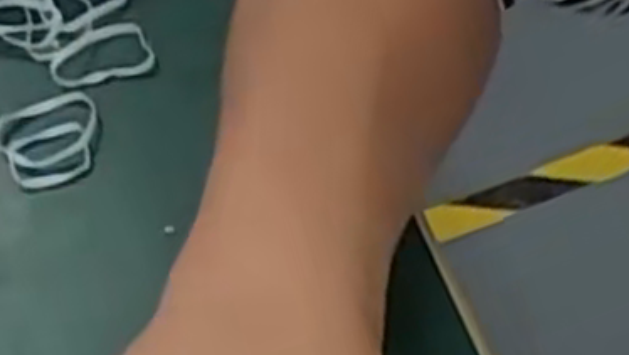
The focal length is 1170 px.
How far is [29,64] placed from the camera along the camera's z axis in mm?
403

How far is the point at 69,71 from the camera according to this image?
396mm

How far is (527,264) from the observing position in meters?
1.02

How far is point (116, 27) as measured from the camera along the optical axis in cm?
41.0

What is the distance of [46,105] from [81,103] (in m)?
0.01

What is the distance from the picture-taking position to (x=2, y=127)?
1.268 ft

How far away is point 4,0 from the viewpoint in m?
0.41

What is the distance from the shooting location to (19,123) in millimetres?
388

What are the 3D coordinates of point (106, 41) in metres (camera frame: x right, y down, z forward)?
(-0.067, -0.044, 0.405)

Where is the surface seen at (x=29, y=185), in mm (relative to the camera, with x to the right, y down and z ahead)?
(-86, 3, 378)

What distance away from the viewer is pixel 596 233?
1.10 m

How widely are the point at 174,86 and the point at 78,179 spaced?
45mm

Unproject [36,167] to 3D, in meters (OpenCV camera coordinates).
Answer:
(-0.085, -0.003, 0.382)

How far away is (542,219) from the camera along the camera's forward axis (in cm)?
109.7
